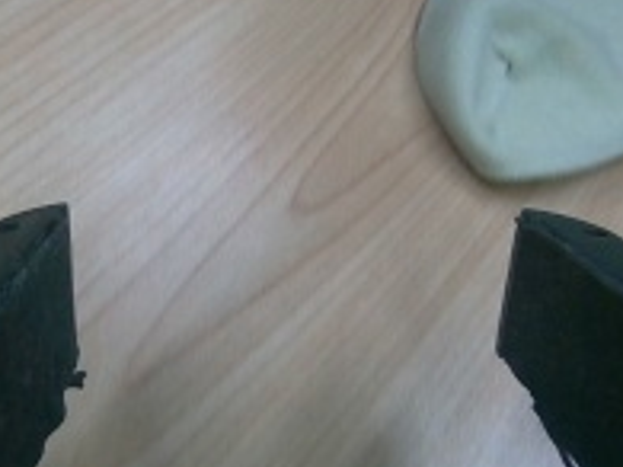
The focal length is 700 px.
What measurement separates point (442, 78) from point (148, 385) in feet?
0.32

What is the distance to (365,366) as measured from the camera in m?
0.13

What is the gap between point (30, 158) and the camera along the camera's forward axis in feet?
0.46

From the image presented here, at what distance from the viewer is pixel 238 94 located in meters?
0.16

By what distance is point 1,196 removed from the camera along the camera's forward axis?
0.13m

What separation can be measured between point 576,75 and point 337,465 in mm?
115

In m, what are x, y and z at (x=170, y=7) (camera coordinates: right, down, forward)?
(-0.036, -0.057, 0.172)

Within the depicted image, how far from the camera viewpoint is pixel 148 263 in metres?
0.13

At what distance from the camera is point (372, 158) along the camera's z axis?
157 mm

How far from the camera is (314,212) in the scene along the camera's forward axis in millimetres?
145

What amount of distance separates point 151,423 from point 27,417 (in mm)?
40

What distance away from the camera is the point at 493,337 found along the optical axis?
0.14m

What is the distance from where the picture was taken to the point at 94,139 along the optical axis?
145 millimetres

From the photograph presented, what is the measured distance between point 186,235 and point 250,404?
36 millimetres

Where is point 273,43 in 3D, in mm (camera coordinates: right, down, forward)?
(-10, -47, 172)

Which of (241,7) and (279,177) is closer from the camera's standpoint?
(279,177)

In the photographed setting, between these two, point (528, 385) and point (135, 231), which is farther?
point (135, 231)

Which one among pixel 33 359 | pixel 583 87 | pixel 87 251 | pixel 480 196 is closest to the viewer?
pixel 33 359

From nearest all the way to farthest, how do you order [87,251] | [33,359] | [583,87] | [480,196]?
[33,359], [87,251], [480,196], [583,87]

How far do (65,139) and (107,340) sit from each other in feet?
0.16

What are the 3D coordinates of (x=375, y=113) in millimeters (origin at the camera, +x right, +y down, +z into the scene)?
(14, -28, 165)

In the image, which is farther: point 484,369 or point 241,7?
point 241,7

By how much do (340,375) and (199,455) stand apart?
29mm
